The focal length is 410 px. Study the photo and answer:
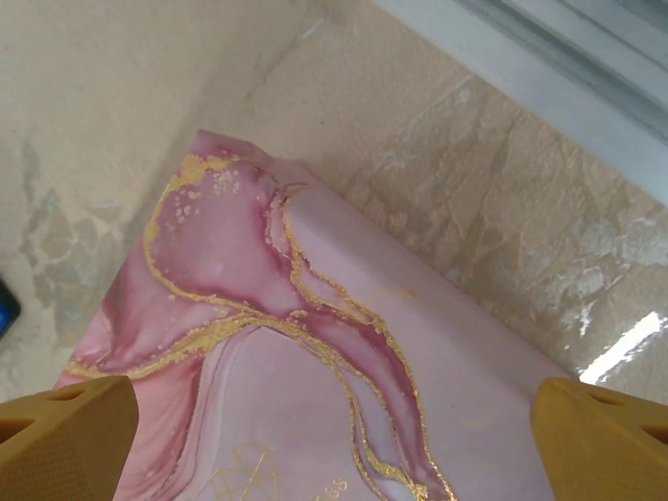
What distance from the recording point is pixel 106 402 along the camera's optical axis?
8.4 cm

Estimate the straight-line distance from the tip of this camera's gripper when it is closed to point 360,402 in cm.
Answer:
2.3

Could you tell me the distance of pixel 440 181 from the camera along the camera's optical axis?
15.8 centimetres

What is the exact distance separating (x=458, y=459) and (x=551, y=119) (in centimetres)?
11.6

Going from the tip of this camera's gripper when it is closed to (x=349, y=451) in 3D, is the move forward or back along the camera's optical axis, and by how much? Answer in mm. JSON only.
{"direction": "forward", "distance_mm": 21}

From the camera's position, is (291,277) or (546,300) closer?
(291,277)

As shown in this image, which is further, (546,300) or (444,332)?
(546,300)

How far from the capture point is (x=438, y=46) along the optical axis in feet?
0.49

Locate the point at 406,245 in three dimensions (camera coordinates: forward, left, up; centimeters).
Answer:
(16.6, -3.0, 0.1)

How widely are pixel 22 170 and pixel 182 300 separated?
0.564ft

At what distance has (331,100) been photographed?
16.5 centimetres

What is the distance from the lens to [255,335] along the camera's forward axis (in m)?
0.12

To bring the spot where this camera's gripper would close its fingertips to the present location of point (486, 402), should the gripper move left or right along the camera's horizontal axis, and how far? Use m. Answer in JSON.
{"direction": "right", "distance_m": 0.040}

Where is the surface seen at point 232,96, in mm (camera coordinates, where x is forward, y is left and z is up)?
(178, 43, 66)

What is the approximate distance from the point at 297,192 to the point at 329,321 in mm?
38

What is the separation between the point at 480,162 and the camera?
152mm

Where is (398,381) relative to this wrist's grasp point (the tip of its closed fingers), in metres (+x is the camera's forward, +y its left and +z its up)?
(0.017, -0.017, -0.002)

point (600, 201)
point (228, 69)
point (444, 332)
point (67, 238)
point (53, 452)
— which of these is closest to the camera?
point (53, 452)

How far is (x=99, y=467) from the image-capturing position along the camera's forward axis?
0.08 meters

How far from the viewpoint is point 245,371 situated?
120mm

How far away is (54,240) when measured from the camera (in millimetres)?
226

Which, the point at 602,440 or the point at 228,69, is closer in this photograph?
the point at 602,440

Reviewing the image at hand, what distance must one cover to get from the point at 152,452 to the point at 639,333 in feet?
0.56

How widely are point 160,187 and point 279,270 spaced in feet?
0.37

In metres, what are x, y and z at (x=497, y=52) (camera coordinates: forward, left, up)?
(0.146, -0.059, 0.070)

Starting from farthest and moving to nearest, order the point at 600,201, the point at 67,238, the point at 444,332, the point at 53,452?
1. the point at 67,238
2. the point at 600,201
3. the point at 444,332
4. the point at 53,452

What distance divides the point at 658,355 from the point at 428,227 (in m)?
0.09
